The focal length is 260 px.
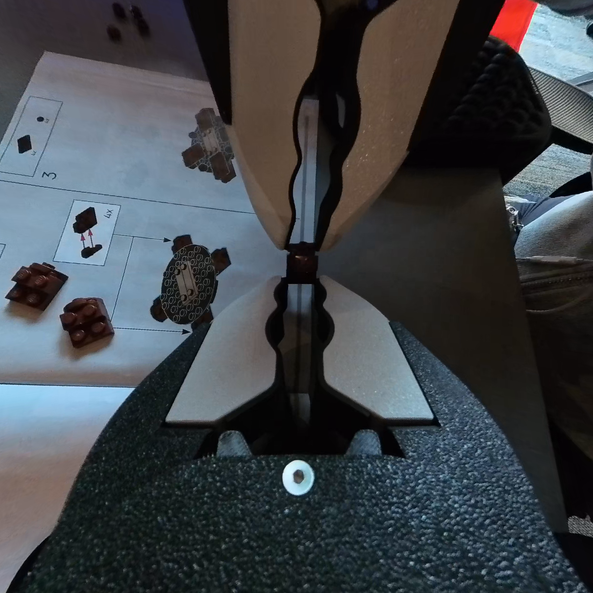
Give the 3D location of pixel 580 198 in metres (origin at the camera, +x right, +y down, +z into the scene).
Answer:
(0.263, -0.091, 0.240)

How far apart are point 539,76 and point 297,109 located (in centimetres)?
46.4

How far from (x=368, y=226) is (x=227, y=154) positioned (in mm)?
101

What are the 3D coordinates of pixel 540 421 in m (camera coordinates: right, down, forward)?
(0.139, 0.071, 0.148)

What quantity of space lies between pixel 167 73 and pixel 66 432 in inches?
8.65

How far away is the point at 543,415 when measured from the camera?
150 mm

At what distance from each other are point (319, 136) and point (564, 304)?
22.4 cm

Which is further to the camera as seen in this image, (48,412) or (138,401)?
(48,412)

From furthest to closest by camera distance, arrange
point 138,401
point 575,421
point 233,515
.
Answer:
point 575,421, point 138,401, point 233,515

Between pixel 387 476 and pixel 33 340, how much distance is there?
158 mm

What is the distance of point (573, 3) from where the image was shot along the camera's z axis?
0.174 metres

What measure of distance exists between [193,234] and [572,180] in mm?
531

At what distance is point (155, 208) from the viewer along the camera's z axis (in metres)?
0.150

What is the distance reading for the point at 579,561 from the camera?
122mm

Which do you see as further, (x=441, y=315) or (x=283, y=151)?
(x=441, y=315)

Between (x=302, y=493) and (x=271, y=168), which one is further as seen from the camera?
(x=271, y=168)

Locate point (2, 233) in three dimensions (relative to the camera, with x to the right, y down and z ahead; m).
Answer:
(-0.149, -0.032, 0.133)

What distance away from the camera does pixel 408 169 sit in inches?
7.38

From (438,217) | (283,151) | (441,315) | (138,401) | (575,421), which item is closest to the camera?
(138,401)

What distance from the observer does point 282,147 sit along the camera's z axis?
0.306ft

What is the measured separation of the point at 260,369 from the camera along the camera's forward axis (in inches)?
3.03

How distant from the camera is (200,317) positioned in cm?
13.6

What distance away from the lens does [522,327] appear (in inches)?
6.48
